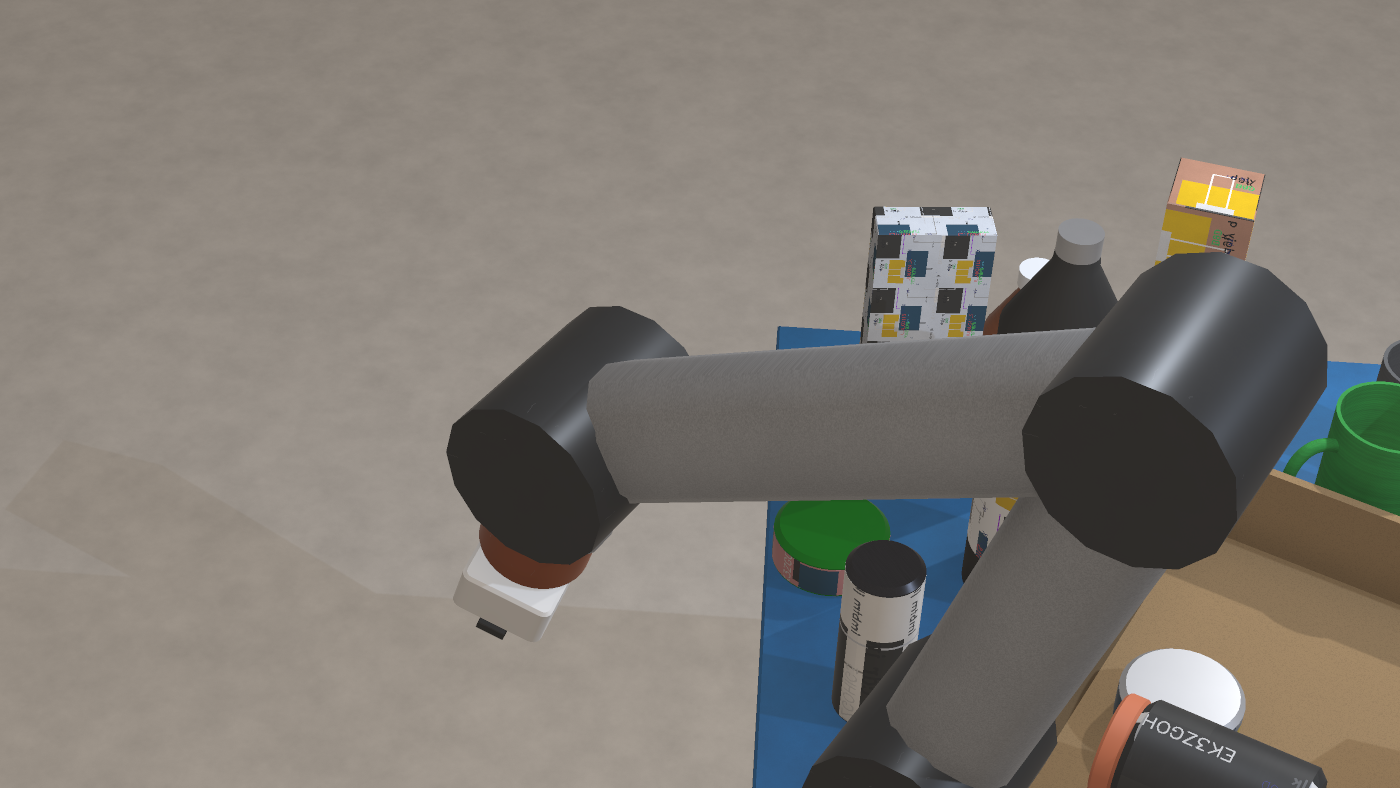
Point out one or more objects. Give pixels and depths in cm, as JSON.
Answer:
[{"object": "box", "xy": [928, 273], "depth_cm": 172.7}]

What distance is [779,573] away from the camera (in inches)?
65.00

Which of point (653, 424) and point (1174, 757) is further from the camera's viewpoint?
point (1174, 757)

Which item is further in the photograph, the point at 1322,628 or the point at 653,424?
the point at 1322,628

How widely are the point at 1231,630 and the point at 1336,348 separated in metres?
1.811

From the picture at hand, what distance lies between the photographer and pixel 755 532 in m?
2.975

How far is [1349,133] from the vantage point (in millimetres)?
3782

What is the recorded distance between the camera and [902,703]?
4.011ft

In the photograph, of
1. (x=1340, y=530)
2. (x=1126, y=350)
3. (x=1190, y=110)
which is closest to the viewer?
(x=1126, y=350)

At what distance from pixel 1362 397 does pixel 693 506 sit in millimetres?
1434

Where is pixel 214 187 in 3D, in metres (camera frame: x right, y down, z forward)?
(-0.762, -0.324, 3.545)

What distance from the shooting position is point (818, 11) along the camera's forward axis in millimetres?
4035

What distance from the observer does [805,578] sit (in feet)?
5.329

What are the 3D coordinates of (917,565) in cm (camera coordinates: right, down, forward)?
(14.1, 11.2, 146.8)

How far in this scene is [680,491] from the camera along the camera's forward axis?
1208mm

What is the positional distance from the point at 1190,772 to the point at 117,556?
1.822m

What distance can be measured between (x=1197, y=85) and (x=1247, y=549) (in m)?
2.336

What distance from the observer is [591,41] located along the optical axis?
154.62 inches
